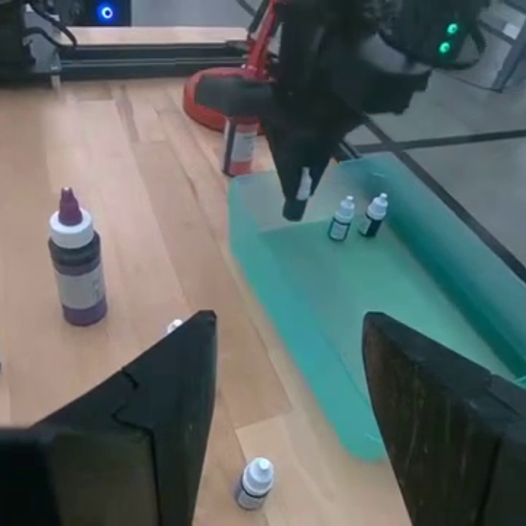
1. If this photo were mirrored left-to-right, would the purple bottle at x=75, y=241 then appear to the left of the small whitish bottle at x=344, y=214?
no
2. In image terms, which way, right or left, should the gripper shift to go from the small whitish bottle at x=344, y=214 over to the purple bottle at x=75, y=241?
left
